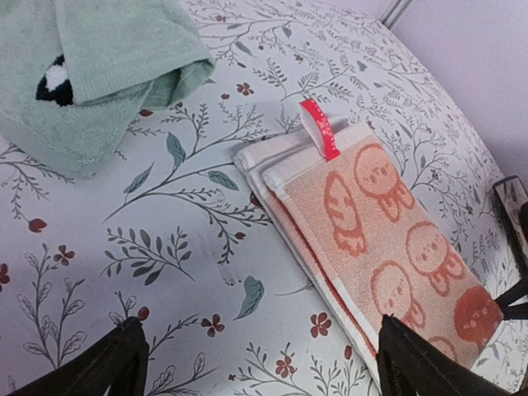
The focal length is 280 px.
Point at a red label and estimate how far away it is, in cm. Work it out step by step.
Position in the image: (308, 105)
Edges: (309, 100), (335, 157)
Apparent size = √((335 − 309)² + (157 − 100)²) = 63 px
True size ≈ 4.7 cm
Depth = focal length × true size ÷ apparent size = 280 × 4.7 ÷ 63 = 20.9 cm
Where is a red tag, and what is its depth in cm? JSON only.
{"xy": [316, 123], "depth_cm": 19.2}
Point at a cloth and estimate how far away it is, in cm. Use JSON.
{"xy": [371, 249], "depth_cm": 18.9}
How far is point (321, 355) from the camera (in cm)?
15.4
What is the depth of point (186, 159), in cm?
18.5
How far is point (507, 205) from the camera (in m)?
0.349
